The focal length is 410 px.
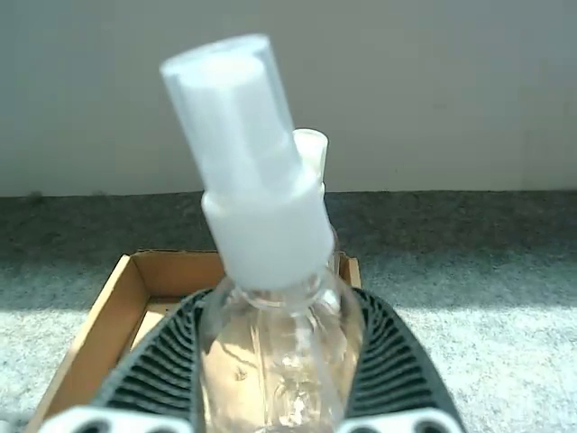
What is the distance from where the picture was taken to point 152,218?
1.210ft

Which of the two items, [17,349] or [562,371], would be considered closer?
[562,371]

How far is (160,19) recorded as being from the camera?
300mm

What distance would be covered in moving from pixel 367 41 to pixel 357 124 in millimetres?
68

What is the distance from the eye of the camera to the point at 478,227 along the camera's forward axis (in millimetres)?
348

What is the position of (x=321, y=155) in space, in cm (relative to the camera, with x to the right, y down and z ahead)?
(1.0, -2.6, 17.4)

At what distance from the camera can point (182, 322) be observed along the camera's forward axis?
0.104 metres

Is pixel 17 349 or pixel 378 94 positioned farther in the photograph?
pixel 378 94

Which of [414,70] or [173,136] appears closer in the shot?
[414,70]

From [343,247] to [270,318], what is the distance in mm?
237

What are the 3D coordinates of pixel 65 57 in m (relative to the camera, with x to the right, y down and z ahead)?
(-0.183, -0.125, 0.319)

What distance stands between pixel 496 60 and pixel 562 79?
0.192ft

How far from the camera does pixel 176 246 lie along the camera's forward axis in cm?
33.9

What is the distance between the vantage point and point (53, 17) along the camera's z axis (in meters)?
0.299

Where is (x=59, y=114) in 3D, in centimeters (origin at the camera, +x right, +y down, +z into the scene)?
(-20.5, -8.8, 35.0)

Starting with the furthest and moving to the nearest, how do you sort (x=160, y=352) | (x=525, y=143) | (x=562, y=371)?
(x=525, y=143) > (x=562, y=371) > (x=160, y=352)

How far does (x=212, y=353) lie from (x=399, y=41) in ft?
0.926

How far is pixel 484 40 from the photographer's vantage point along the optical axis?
30.6cm

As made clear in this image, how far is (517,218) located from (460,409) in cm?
19.5

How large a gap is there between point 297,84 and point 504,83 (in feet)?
0.544

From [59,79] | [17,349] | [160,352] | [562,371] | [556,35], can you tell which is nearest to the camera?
[160,352]

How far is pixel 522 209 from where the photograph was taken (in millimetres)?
367

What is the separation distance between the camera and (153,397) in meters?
0.082
